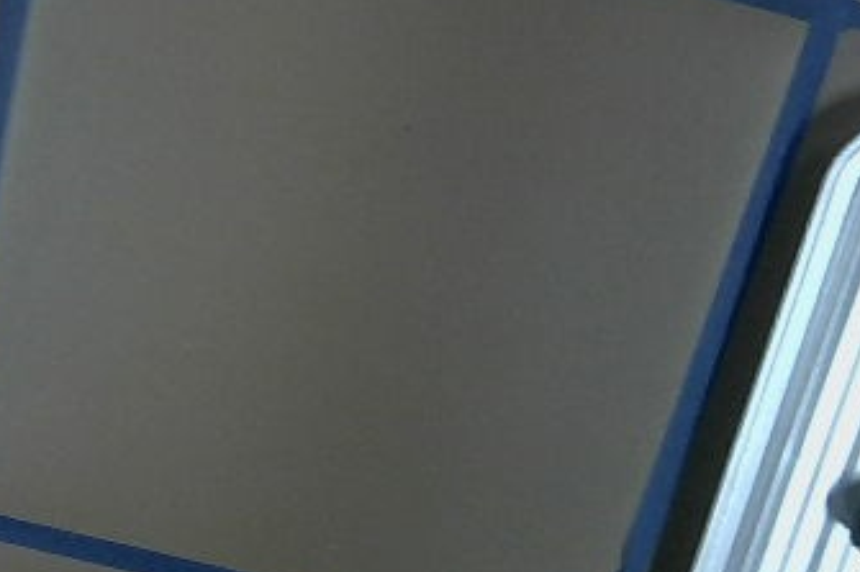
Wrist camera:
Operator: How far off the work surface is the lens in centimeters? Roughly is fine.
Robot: 37 centimetres
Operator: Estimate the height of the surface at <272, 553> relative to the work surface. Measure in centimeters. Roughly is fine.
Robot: 0 centimetres
